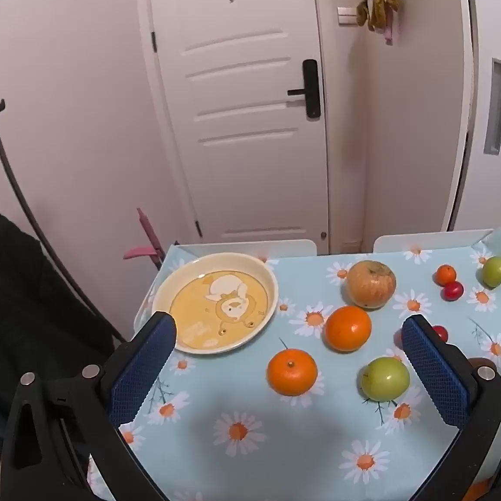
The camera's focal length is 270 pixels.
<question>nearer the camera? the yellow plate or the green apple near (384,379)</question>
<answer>The green apple.</answer>
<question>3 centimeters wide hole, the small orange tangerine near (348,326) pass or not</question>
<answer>No.</answer>
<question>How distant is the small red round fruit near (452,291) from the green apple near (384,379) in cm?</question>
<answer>20.0 centimeters.</answer>
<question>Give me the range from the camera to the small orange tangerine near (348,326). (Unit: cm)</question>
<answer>30.3 centimeters.</answer>
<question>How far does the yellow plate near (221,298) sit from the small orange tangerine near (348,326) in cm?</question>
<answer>20.9 centimeters.</answer>
